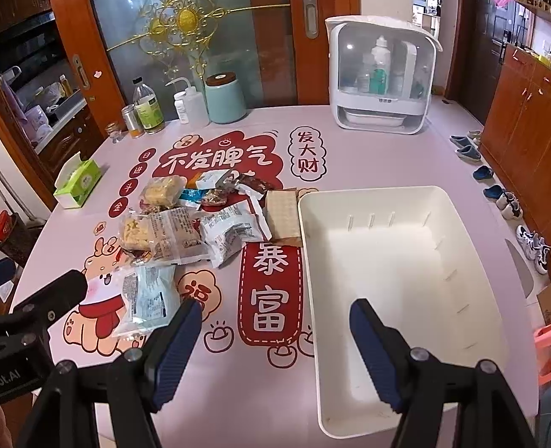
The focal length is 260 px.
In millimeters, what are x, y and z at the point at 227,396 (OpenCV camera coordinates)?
(-63, 224, 278)

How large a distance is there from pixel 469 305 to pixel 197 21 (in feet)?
2.966

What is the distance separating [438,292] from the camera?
33.4 centimetres

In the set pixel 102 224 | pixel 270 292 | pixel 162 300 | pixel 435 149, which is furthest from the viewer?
pixel 435 149

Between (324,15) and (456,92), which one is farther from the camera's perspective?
(456,92)

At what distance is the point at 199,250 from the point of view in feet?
1.277

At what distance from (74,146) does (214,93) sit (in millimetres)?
1361

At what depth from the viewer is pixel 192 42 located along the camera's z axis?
1.980 ft

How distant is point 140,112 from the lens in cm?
67.4

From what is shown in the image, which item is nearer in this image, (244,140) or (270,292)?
(270,292)

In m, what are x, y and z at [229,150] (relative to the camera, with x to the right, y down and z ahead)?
(-0.114, -0.181, 0.614)

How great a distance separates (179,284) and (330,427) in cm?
30.9

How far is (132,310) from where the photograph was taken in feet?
1.022

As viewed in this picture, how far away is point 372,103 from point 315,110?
0.215 meters

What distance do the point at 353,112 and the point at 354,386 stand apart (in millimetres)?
589

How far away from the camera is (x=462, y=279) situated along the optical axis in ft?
0.992

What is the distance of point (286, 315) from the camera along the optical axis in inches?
13.68

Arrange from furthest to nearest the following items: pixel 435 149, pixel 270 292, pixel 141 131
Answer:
pixel 141 131, pixel 435 149, pixel 270 292

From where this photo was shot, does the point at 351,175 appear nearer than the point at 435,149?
Yes

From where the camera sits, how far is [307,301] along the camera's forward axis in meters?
0.357

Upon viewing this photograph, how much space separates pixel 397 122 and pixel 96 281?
30.98 inches

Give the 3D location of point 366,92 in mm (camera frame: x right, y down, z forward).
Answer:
(222, -321, 544)

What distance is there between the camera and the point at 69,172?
0.533 metres
